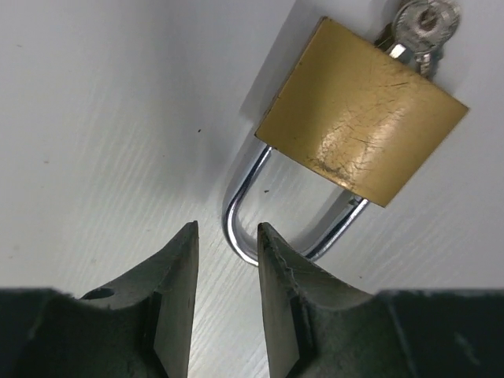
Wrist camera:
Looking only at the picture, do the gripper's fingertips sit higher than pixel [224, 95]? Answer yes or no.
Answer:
no
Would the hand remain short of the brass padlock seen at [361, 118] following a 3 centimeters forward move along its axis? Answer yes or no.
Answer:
no
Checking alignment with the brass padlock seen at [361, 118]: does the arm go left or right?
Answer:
right
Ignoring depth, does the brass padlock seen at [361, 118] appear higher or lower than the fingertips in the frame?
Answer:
higher
